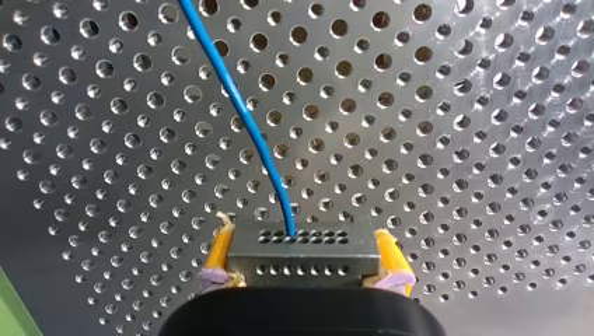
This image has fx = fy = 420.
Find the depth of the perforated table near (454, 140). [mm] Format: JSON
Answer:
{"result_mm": 237}
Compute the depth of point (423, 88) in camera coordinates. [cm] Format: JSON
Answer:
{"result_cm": 22.9}
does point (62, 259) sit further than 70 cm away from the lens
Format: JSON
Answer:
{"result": false}
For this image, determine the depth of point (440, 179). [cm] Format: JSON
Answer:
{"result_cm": 24.9}
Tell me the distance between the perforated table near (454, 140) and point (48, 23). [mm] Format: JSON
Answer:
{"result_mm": 218}
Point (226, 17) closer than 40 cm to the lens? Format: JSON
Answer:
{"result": true}
